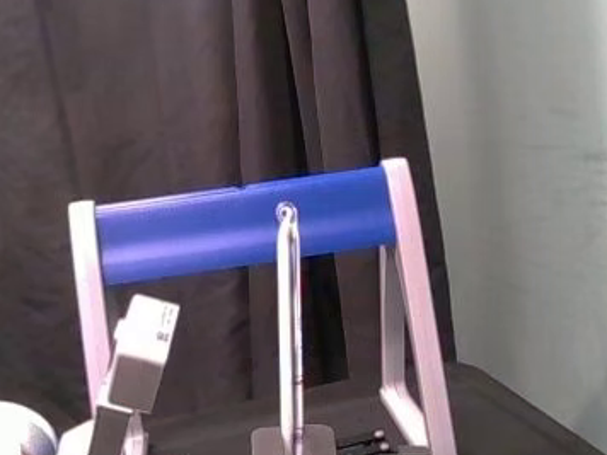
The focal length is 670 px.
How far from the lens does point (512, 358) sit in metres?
1.282

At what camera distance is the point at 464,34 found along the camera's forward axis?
122.4 centimetres

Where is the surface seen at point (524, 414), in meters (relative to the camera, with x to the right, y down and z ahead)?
(0.220, 0.188, 0.695)

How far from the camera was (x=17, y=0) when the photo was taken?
118.8 cm

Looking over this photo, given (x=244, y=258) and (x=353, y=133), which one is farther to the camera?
(x=353, y=133)

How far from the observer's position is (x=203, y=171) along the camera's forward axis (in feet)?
3.884

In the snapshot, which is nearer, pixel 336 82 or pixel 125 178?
pixel 336 82

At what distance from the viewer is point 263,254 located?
57.7cm

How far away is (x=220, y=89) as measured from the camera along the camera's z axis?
3.734ft

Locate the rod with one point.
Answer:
(289, 367)

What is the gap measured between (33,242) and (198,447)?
73.6 cm

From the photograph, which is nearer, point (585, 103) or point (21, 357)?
point (585, 103)

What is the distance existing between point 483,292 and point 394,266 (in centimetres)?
74.4

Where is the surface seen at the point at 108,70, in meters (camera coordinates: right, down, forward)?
(-0.359, -0.288, 1.201)

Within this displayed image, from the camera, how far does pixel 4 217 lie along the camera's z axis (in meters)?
1.267

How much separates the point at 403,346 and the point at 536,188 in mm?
521

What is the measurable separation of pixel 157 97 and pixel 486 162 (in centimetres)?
60.8

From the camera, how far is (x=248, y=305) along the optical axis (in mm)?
1171
